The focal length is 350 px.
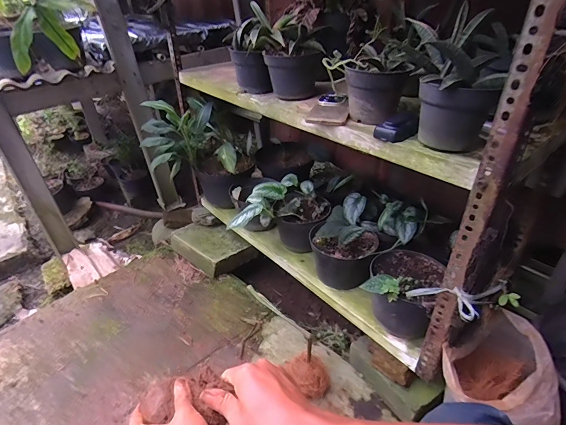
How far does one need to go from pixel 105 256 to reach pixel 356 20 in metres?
1.171

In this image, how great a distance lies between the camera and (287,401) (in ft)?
1.171

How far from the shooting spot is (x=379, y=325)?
32.06 inches

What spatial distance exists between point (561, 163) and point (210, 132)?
975mm

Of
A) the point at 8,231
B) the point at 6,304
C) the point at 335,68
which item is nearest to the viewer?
the point at 335,68

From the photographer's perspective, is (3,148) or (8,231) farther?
(8,231)

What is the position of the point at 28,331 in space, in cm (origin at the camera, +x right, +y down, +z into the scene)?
(-77.1, 36.1, 105.6)

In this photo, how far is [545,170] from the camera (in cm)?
77.5

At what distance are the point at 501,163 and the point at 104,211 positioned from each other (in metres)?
1.694

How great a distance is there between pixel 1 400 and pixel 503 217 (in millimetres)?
1189

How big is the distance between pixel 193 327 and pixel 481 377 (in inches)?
28.95

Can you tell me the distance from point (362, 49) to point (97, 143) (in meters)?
2.004

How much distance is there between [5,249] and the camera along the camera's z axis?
54.95 inches

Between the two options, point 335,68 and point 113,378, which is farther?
point 113,378

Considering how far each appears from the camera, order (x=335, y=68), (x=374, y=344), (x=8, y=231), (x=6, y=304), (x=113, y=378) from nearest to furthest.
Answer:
(x=335, y=68) < (x=374, y=344) < (x=113, y=378) < (x=6, y=304) < (x=8, y=231)

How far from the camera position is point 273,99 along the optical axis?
0.816 meters

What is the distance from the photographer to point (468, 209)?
52.6 cm

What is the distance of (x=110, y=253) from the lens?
137.3 centimetres

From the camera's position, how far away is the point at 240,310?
1.069 m

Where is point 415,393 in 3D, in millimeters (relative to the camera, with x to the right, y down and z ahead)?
(288, 394, 757)

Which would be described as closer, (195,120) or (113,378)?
(113,378)

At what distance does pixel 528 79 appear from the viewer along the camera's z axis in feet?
1.337

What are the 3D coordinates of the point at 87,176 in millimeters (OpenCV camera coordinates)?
(-1011, -187, 1800)
